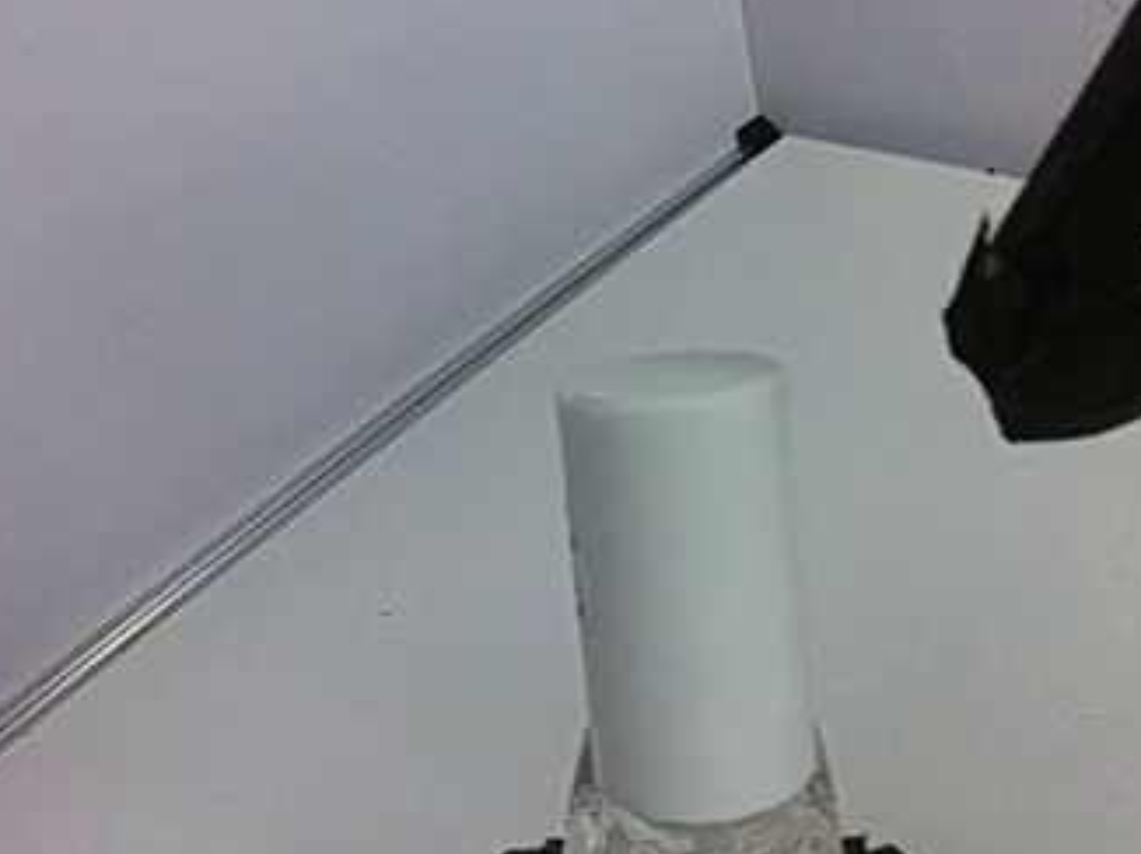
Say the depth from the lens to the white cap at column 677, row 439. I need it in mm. 75 mm
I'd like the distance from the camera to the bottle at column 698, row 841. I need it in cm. 8 cm
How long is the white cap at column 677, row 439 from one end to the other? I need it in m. 0.03 m
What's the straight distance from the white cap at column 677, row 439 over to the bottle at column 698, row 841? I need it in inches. 1 in
